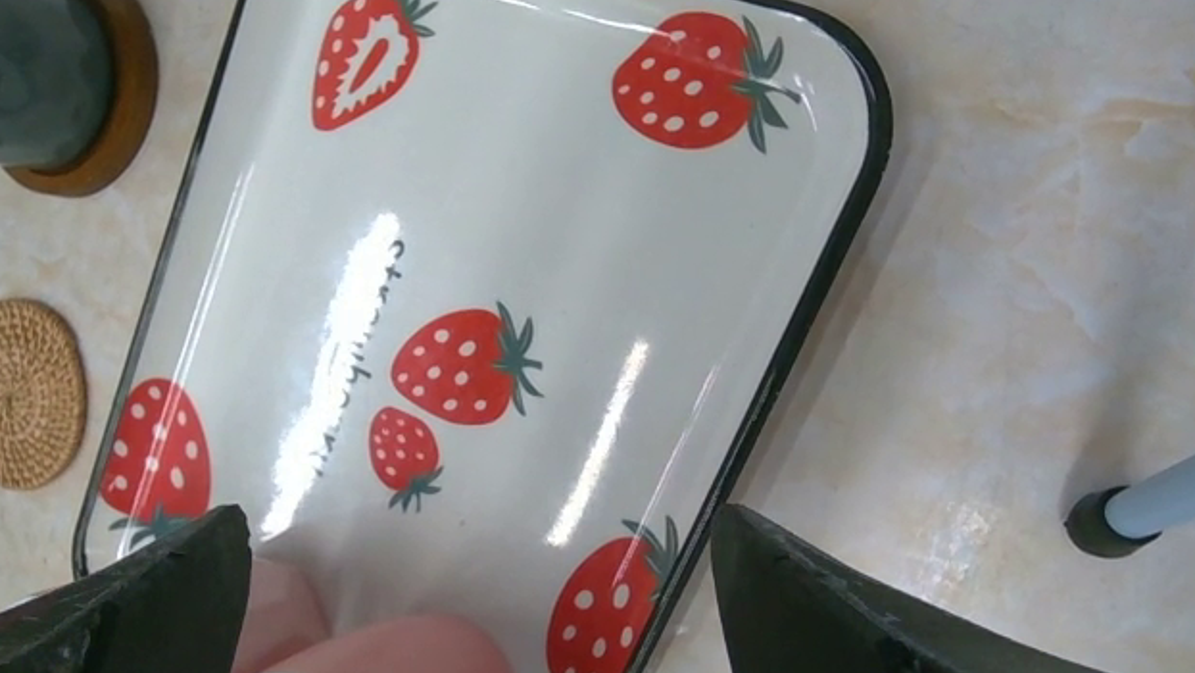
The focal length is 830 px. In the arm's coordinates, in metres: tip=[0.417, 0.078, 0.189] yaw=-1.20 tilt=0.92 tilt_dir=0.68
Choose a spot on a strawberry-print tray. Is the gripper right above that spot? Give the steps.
Strawberry-print tray: pixel (533, 172)
Spot straight below the gripper: (656, 461)
Offset right in the picture ≈ -0.047 m
Offset up in the picture ≈ 0.110 m
Picture right, in the arm's axes = (cos(yaw), sin(yaw)) = (cos(-1.20), sin(-1.20)) = (0.362, -0.932)
Picture up, in the arm's axes = (-sin(yaw), cos(yaw)) = (0.932, 0.362)
Move = offset right × picture right + offset up × picture up = -0.047 × (0.362, -0.932) + 0.110 × (0.932, 0.362) = (0.086, 0.084) m
New position = tip + move = (0.417, 0.078) + (0.086, 0.084) = (0.503, 0.162) m
Distance to move = √(0.086² + 0.084²) = 0.120 m
Lined up (within 0.02 m)? 0.120 ≥ 0.02, so no
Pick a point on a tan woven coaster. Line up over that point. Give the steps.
Tan woven coaster: pixel (18, 362)
Spot straight below the gripper: (656, 461)
Offset right in the picture ≈ -0.330 m
Offset up in the picture ≈ 0.039 m
Picture right, in the arm's axes = (cos(yaw), sin(yaw)) = (cos(-1.20), sin(-1.20)) = (0.362, -0.932)
Picture up, in the arm's axes = (-sin(yaw), cos(yaw)) = (0.932, 0.362)
Move = offset right × picture right + offset up × picture up = -0.330 × (0.362, -0.932) + 0.039 × (0.932, 0.362) = (-0.083, 0.322) m
New position = tip + move = (0.417, 0.078) + (-0.083, 0.322) = (0.334, 0.400) m
Distance to move = √((-0.083)² + 0.322²) = 0.333 m
Lined up before moving (within 0.02 m)? 0.333 ≥ 0.02, so no
